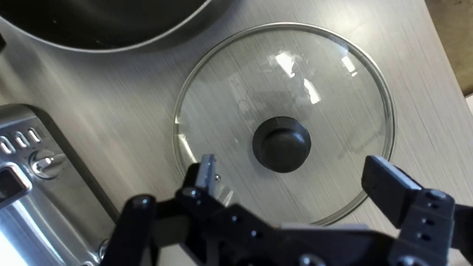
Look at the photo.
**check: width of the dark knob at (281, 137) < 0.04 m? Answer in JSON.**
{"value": false}

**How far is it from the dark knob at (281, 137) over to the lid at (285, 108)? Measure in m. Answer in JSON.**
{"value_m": 0.066}

